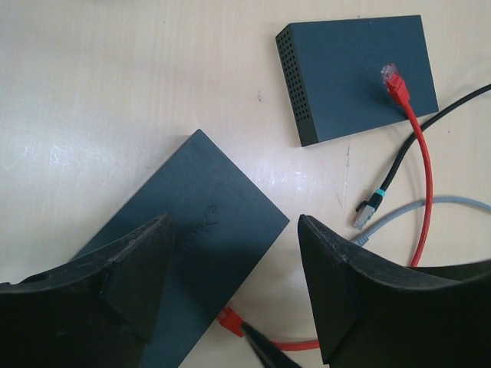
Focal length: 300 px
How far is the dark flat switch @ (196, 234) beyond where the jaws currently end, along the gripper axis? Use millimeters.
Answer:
23
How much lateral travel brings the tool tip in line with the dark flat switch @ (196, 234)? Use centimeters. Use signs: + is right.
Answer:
-2.8
